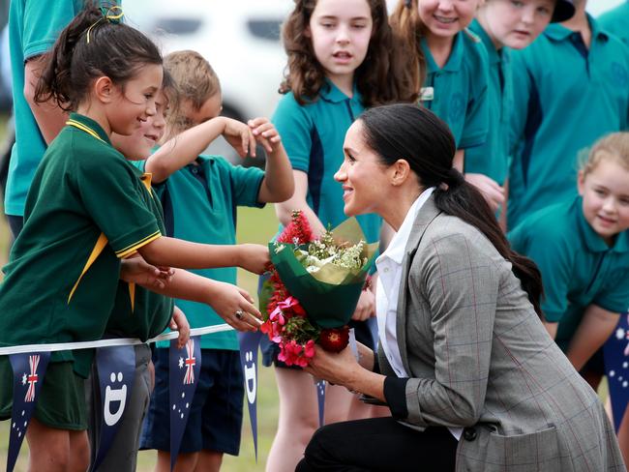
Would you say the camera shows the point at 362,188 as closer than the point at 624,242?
Yes

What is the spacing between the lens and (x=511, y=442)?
6.95m

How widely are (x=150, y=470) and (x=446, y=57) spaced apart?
2.56 metres

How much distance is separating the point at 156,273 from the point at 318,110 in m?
2.57

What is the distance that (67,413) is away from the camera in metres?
7.17

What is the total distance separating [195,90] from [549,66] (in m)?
4.14

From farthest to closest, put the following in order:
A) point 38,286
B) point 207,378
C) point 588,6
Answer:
point 588,6 → point 207,378 → point 38,286

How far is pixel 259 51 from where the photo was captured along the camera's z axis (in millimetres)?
30984

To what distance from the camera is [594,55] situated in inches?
500

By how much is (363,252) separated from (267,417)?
611 centimetres

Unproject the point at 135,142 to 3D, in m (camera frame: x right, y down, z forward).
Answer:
(-0.62, -0.32, 7.63)

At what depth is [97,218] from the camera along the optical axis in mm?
6965

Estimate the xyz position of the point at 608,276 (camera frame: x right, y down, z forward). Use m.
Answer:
(1.49, 0.20, 11.21)

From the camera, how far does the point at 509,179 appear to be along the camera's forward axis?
42.4ft

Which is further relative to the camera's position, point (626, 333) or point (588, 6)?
point (588, 6)

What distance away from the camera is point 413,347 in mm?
7355

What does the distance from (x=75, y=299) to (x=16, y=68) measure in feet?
4.89

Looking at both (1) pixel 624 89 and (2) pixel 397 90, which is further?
(1) pixel 624 89

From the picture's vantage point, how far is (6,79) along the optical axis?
38250 mm

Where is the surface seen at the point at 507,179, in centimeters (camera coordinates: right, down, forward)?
(112, -33, 1281)

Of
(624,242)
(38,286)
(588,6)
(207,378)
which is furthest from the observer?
(588,6)

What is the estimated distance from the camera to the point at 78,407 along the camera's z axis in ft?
23.8

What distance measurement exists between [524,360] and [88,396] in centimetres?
154
